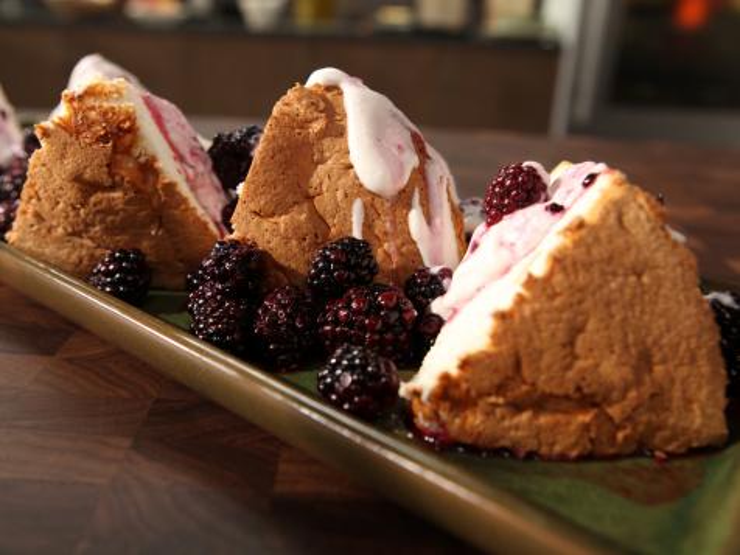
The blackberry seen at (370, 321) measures 19 mm across.
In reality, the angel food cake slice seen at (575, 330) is 82 mm wide.
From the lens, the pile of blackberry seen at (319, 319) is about 374 mm away.
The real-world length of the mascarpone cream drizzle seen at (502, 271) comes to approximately 86 mm.
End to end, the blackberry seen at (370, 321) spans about 28 mm.
